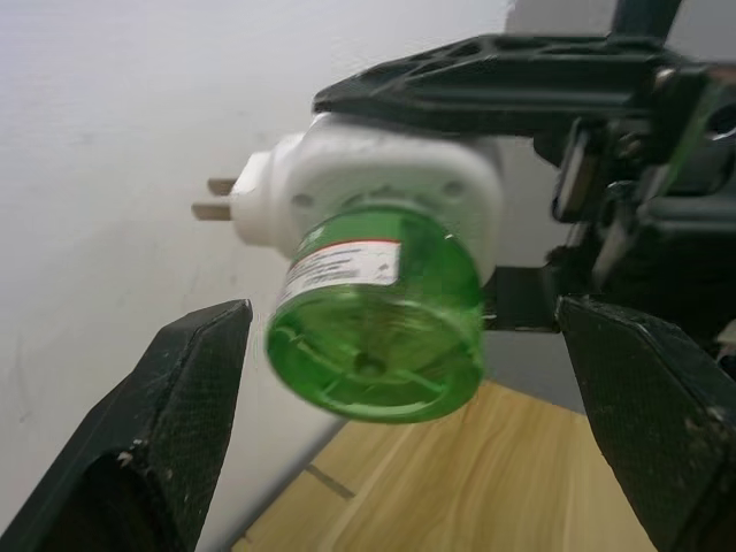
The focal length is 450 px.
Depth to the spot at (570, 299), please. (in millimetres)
about 94 millimetres

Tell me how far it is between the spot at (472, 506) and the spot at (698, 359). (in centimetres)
about 30.8 centimetres

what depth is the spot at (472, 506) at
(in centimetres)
about 33.2 centimetres

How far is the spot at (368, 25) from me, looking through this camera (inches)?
about 12.6 inches

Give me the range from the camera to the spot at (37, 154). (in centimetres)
about 14.9 centimetres

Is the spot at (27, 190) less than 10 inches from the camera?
yes

